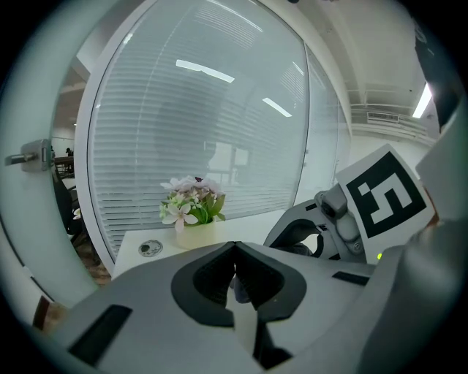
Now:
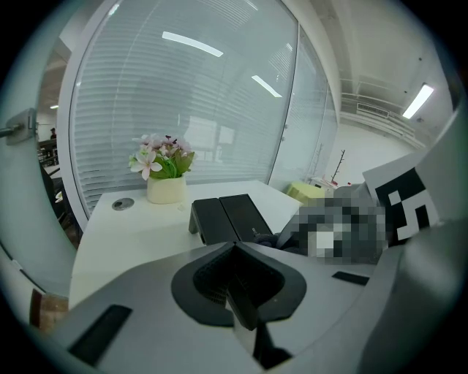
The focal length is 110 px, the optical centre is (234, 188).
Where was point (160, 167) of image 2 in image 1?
[195, 219]
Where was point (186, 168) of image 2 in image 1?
[217, 212]
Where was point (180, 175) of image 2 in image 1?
[211, 219]
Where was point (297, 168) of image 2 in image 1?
[318, 187]
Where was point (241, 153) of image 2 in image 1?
[266, 183]
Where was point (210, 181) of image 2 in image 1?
[236, 214]
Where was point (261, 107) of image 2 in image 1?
[282, 134]
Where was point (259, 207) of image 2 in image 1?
hidden
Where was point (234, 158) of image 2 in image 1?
[259, 188]
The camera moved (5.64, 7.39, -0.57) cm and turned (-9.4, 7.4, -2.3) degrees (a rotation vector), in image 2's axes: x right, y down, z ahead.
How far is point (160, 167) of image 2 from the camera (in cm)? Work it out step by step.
In image 1: (195, 219)
Lens distortion: too large to triangulate
Depth ≈ 22.0 cm
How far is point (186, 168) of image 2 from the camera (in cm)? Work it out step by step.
In image 1: (217, 212)
Lens distortion: small
Corrected for the turn = (217, 212) rotated by (9.4, -7.4, 2.3) degrees = (202, 193)
Shift in y = 193 − 168 = 25 px
Pixels from centre = 193 − 188 = 5 px
Depth = (focal length × move down − pixels from centre × move ahead) ÷ shift = (110 × 7.39 − 5 × (-0.57)) ÷ 25 = (812.9 − (-2.85)) ÷ 25 = 815.75 ÷ 25 = 32.6 cm
